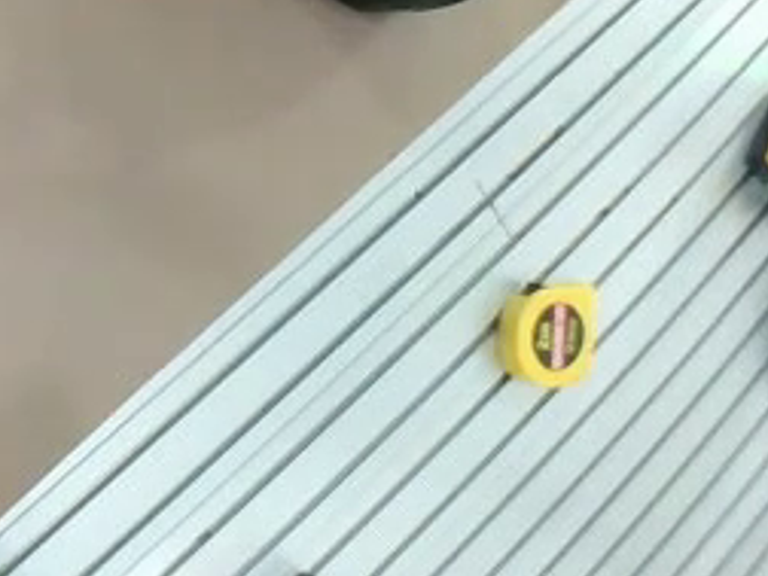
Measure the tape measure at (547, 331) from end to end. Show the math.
Physical size: about 5.6 cm
Endpoints: (547, 288), (547, 385)
Size in the image = 385 - 288 = 97 px
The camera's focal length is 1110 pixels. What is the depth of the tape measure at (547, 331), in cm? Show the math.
Distance from the camera = focal length * physical size / size in the image = 1110 * 5.6 / 97 = 64.1 cm
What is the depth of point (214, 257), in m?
0.403
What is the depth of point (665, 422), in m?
0.694
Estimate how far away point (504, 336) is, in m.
0.620
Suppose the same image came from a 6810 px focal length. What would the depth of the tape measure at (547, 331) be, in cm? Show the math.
Distance from the camera = focal length * physical size / size in the image = 6810 * 5.6 / 97 = 393.2 cm
